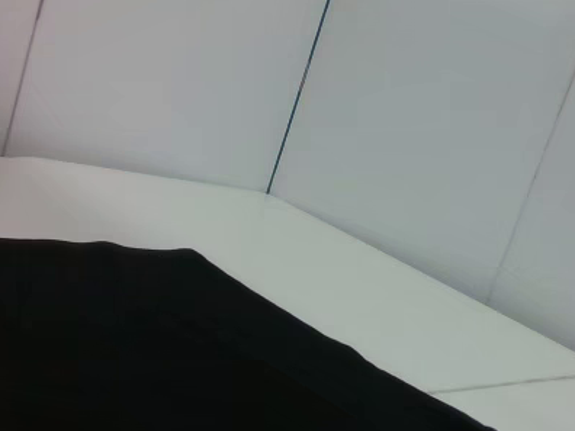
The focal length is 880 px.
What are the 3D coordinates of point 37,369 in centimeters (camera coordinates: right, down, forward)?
(-14.0, 8.7, 50.6)

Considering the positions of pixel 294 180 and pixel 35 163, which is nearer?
pixel 35 163

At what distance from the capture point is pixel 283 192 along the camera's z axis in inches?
48.49

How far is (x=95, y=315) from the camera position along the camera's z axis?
24.01 inches

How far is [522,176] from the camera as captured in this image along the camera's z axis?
39.71 inches

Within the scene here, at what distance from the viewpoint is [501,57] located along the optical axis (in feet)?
3.373

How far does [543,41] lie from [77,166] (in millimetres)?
546

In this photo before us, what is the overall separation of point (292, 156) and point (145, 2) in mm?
295

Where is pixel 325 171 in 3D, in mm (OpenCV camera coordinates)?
(52, -59, 1186)

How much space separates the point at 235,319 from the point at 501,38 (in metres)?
0.531

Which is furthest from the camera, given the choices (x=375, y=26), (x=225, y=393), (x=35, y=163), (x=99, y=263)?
(x=375, y=26)

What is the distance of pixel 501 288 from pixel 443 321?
16.0 centimetres

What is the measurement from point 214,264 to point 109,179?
0.865 feet

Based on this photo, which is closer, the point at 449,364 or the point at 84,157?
the point at 449,364

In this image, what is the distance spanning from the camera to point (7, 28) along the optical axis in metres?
0.957

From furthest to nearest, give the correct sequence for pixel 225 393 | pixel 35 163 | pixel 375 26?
pixel 375 26, pixel 35 163, pixel 225 393

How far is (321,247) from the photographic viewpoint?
103.9 cm

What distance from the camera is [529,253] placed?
3.285 feet

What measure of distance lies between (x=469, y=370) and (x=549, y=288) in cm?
26.3

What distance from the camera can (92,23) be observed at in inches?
39.84

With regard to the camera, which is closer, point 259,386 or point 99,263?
point 259,386

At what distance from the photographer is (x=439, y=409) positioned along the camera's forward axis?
2.061 feet

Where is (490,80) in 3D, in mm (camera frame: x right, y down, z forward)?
(238, -159, 1036)
